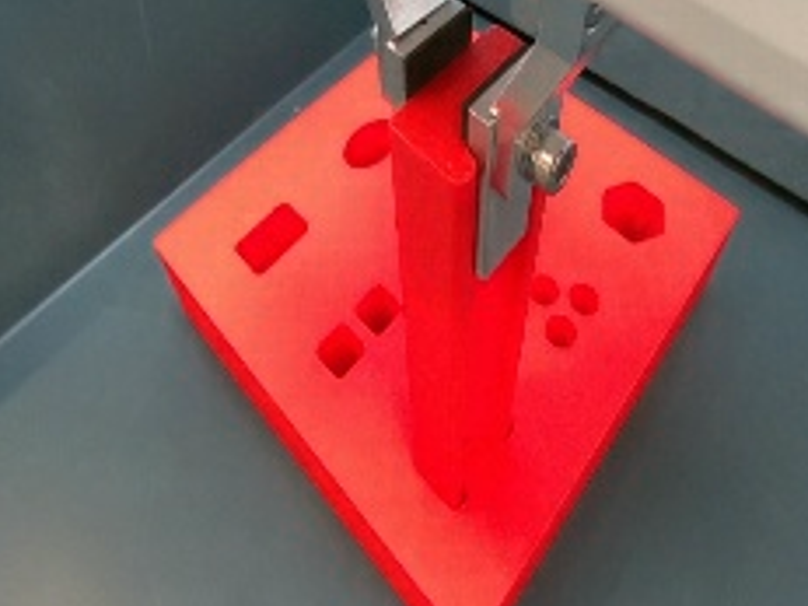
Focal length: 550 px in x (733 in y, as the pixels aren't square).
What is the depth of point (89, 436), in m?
0.30
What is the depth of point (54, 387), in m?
0.31
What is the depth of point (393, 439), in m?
0.24
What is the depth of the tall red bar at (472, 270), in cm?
17.3
